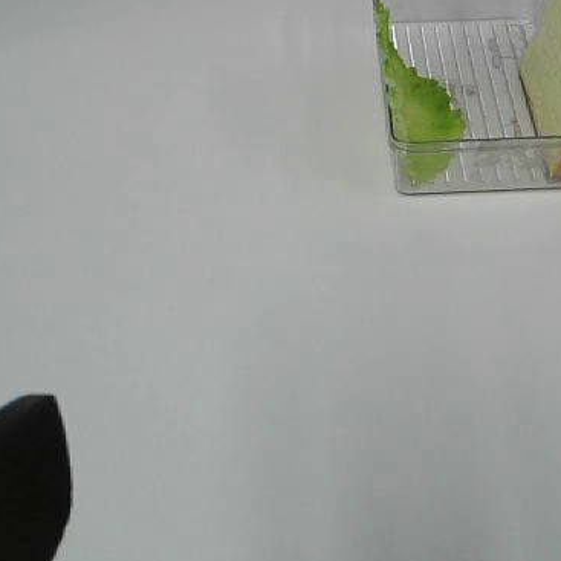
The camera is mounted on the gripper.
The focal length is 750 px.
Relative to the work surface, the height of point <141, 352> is 0.0 centimetres.
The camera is 35.4 centimetres above the work surface.
